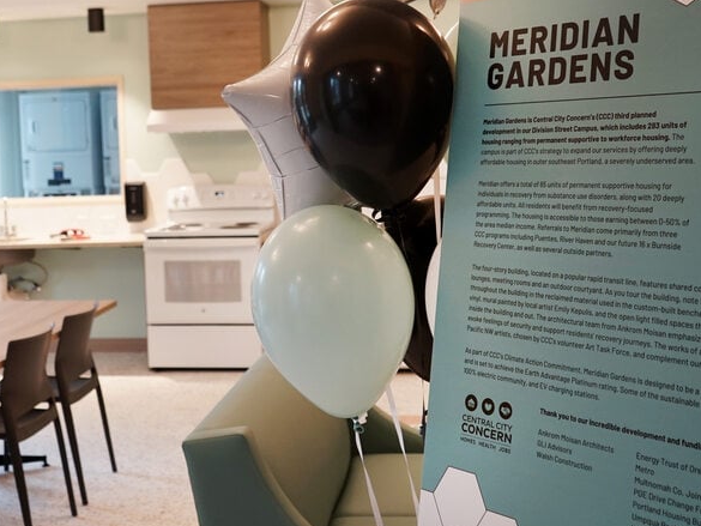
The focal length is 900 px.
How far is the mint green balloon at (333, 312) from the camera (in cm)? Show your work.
Opposite edges: (332, 204), (332, 416)
Physical size ≈ 30.3 cm
Apparent size = 416 - 204 = 212 px
Distance = focal length * physical size / apparent size = 900 * 30.3 / 212 = 128.6 cm
